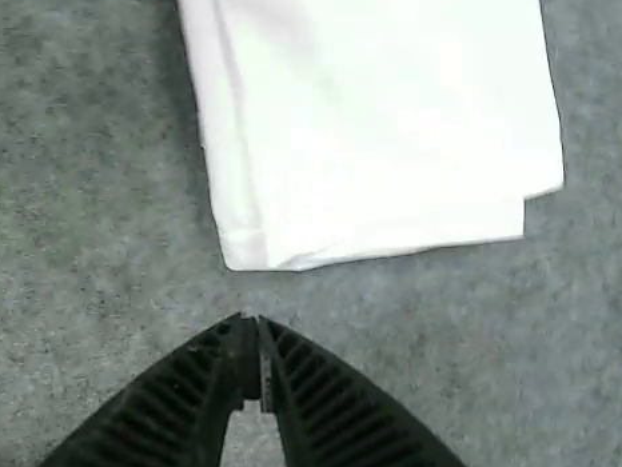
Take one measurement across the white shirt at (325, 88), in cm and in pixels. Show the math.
Actual size ≈ 15.7 cm
Endpoints: (198, 108), (546, 56)
Apparent size = √((546 - 198)² + (108 - 56)²) = 352 px
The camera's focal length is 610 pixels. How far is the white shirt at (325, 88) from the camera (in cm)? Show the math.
Depth = focal length · actual size / apparent size = 610 · 15.7 / 352 = 27.2 cm
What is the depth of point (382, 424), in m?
0.098
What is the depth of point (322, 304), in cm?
28.7
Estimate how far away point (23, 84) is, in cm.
22.7
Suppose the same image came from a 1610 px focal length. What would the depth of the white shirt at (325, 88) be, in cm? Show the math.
Depth = focal length · actual size / apparent size = 1610 · 15.7 / 352 = 71.8 cm
